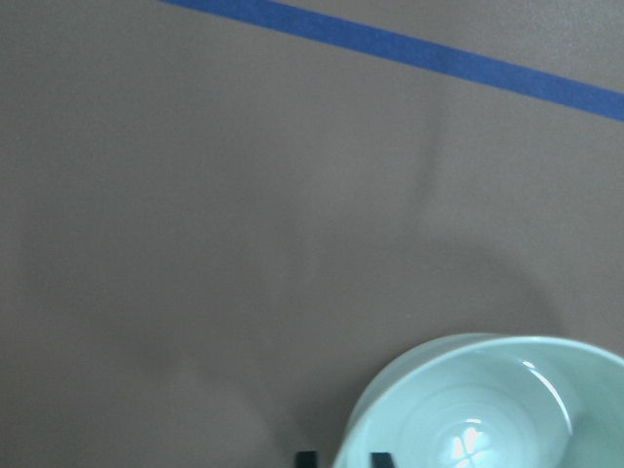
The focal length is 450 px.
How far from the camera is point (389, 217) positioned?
173mm

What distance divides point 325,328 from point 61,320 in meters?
0.101

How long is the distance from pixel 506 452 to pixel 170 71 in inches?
7.82

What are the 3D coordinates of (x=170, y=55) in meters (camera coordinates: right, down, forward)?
(-0.053, -0.067, 0.168)

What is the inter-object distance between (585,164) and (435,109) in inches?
2.42

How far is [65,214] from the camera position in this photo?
171 mm

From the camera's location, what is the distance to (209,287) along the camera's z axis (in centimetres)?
17.3

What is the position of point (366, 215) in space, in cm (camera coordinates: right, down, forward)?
(2.0, -0.8, 17.3)

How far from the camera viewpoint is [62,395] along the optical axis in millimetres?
175

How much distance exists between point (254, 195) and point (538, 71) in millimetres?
117

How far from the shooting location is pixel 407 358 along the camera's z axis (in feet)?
0.574

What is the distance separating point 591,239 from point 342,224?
0.096 m

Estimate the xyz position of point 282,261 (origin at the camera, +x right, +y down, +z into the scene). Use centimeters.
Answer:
(-1.2, 1.0, 17.3)

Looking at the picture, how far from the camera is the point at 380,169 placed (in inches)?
6.75

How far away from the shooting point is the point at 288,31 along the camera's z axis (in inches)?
6.61

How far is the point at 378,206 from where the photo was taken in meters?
0.172

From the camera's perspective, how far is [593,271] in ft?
0.573

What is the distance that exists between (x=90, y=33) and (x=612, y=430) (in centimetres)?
25.1
